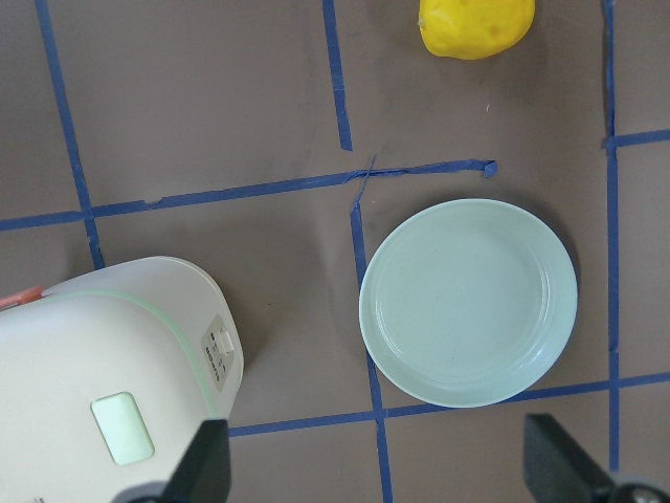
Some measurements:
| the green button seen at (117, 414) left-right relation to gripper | left |
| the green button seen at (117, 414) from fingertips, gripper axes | 142 mm left / 49 mm down / 122 mm forward |
